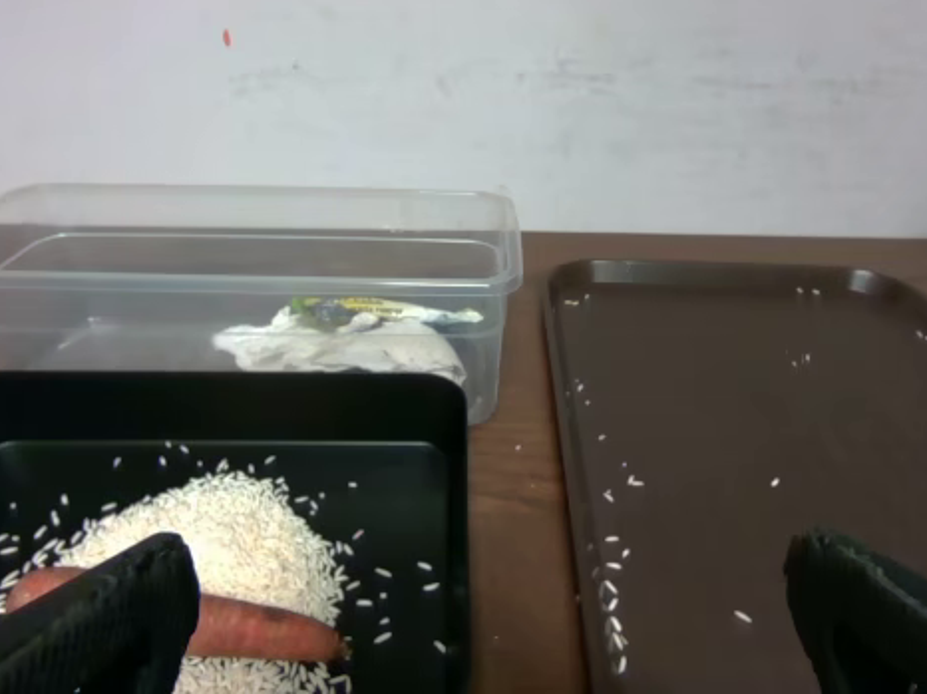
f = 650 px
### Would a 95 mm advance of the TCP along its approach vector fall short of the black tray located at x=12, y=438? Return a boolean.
True

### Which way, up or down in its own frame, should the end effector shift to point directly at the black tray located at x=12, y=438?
Down

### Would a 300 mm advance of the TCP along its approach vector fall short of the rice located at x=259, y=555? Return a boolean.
False

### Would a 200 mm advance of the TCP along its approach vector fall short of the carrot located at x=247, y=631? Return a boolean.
False

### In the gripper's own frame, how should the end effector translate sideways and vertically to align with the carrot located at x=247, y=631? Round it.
Left 9 cm; down 13 cm

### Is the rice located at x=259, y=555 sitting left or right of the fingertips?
Left

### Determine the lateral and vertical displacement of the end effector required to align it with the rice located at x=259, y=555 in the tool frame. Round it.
Left 10 cm; down 14 cm

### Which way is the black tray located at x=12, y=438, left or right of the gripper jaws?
Left

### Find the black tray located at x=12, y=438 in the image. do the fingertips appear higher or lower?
Lower

